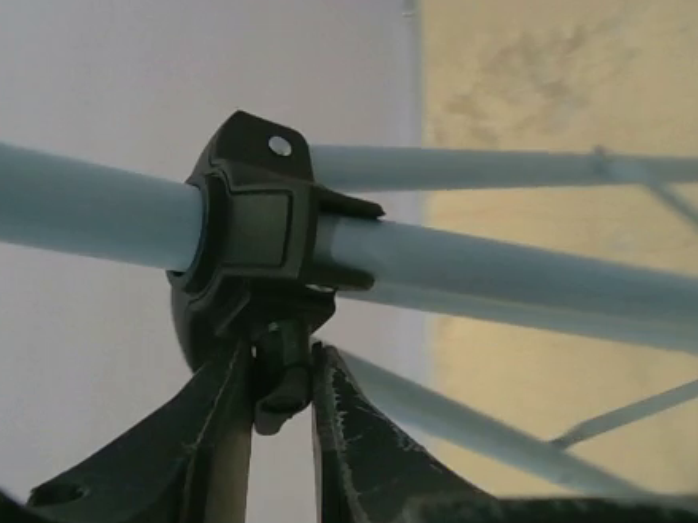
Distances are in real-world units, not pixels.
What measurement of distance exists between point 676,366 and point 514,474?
0.136 meters

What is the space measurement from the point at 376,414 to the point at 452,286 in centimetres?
4.5

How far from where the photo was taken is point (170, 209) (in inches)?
5.15

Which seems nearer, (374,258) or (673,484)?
(374,258)

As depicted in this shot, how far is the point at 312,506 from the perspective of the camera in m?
0.513

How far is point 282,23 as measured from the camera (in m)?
0.607

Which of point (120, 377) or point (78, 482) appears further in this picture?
point (120, 377)

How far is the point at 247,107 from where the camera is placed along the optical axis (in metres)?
0.566

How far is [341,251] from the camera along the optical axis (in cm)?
13.1

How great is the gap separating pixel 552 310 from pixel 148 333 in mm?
379

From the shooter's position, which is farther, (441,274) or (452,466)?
(452,466)

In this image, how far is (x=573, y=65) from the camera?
484mm

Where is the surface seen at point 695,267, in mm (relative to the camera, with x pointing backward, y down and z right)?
(-385, 3, 191)

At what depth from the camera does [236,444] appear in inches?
4.21

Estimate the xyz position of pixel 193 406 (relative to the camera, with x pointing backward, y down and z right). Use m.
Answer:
(-0.103, 0.022, -0.024)

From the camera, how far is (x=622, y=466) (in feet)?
1.317

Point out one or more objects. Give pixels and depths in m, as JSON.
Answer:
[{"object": "black collar", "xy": [256, 226], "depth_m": 0.128}]

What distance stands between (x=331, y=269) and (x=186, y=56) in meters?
0.466
